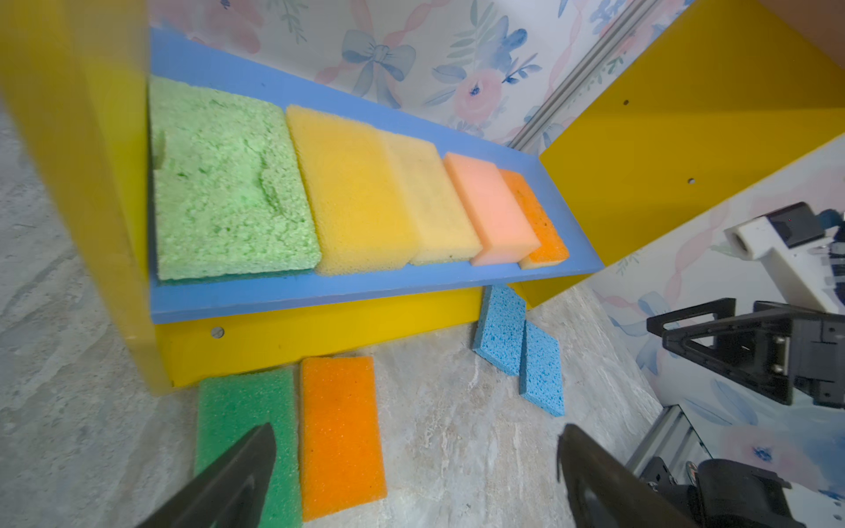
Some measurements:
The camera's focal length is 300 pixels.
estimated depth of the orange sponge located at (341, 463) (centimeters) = 24.8
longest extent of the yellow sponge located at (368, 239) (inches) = 4.4
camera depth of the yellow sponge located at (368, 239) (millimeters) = 181
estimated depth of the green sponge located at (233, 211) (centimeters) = 15.0
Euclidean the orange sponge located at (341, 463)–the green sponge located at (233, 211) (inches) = 8.1
